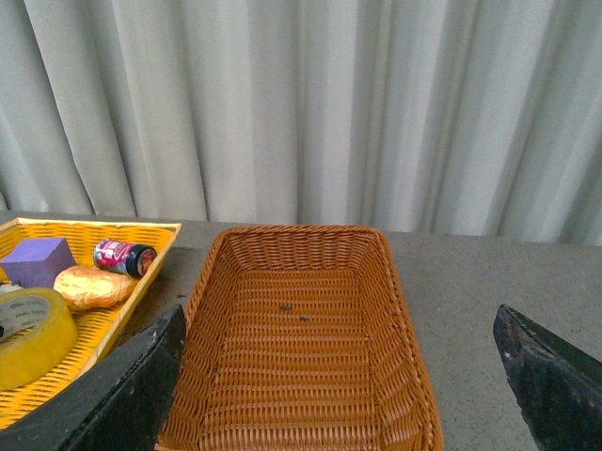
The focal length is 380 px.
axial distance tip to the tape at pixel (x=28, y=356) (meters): 0.192
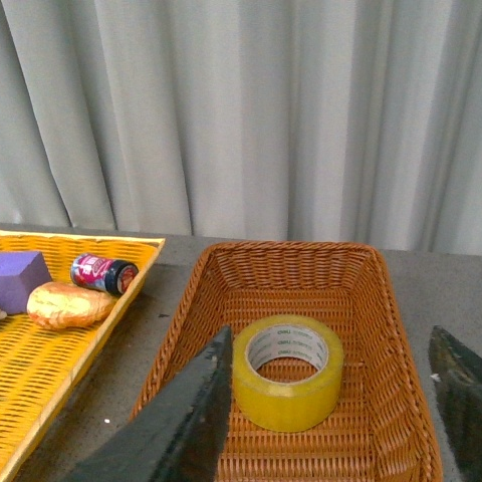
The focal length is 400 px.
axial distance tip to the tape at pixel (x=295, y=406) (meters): 0.159
